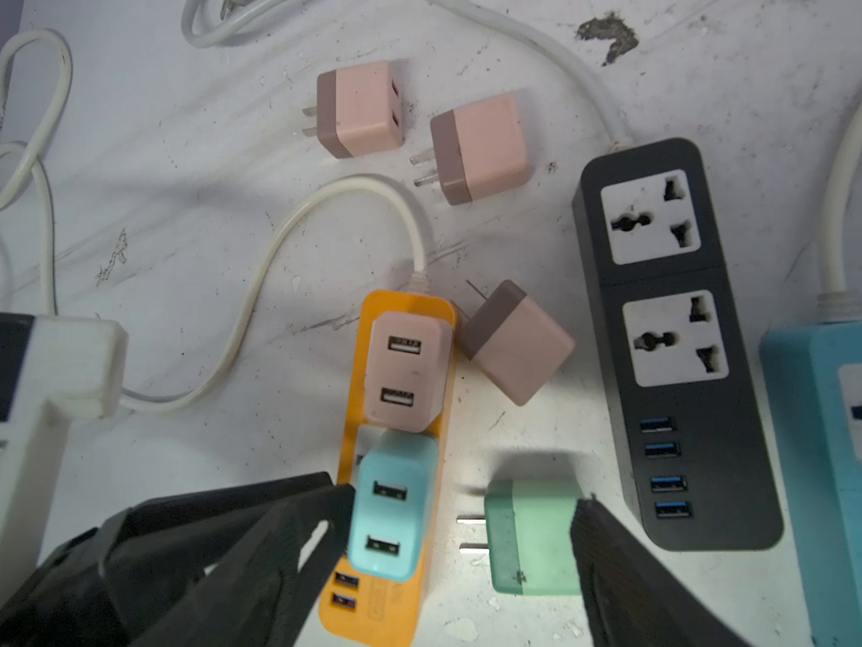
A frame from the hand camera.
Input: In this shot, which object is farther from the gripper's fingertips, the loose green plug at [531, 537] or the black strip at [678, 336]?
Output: The black strip
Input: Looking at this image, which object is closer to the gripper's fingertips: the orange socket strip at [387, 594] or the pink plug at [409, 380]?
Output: The pink plug
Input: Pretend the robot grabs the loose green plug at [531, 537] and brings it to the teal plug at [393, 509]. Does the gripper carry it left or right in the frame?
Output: Left
